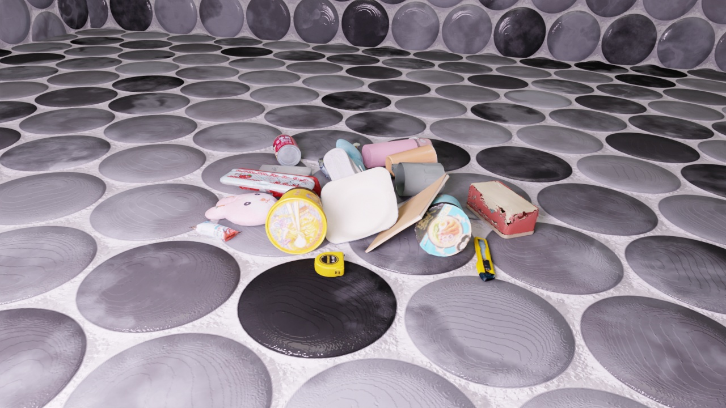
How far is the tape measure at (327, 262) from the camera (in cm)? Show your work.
Edge pixels: (313, 264), (344, 264)
Actual span parallel to the image plane ≈ 5.7 cm
Span in pixels = 344 − 313 = 31 px
Focal length ≈ 520 px
Depth = focal length × actual span ÷ span in pixels = 520 × 5.7 ÷ 31 = 95.6 cm
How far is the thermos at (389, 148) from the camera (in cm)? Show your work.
Edge pixels: (362, 156), (432, 145)
Actual span parallel to the image plane ≈ 19.9 cm
Span in pixels = √((432 − 362)² + (156 − 145)²) = 71 px
Depth = focal length × actual span ÷ span in pixels = 520 × 19.9 ÷ 71 = 145.7 cm
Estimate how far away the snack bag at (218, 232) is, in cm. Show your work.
Edge pixels: (191, 227), (239, 231)
Actual span parallel to the image plane ≈ 9.9 cm
Span in pixels = √((239 − 191)² + (231 − 227)²) = 48 px
Depth = focal length × actual span ÷ span in pixels = 520 × 9.9 ÷ 48 = 107.2 cm
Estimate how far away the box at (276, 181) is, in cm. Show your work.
Edge pixels: (220, 177), (320, 189)
Actual span parallel to the image plane ≈ 22.9 cm
Span in pixels = √((320 − 220)² + (189 − 177)²) = 101 px
Depth = focal length × actual span ÷ span in pixels = 520 × 22.9 ÷ 101 = 117.9 cm
